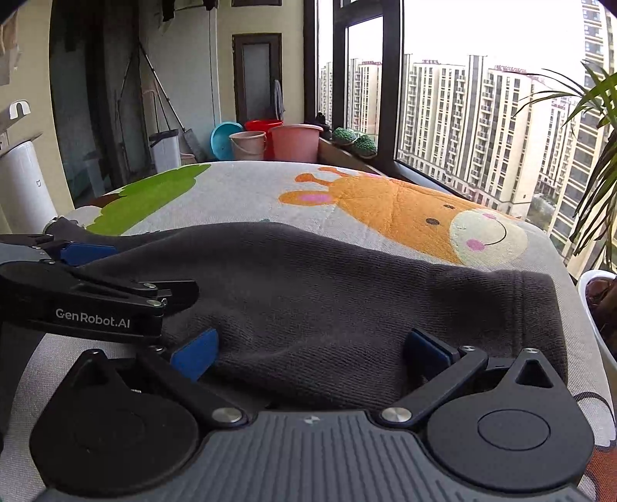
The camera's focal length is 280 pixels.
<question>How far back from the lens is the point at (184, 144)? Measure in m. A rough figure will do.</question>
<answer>approximately 2.2 m</answer>
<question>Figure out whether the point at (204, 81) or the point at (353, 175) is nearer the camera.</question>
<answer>the point at (353, 175)</answer>
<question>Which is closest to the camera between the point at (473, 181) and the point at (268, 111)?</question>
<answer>the point at (473, 181)</answer>
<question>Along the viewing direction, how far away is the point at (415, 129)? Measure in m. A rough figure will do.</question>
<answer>approximately 1.3 m</answer>
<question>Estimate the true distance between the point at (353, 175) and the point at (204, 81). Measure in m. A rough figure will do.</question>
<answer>approximately 2.4 m</answer>
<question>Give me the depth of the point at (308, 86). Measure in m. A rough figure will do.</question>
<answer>approximately 2.3 m</answer>
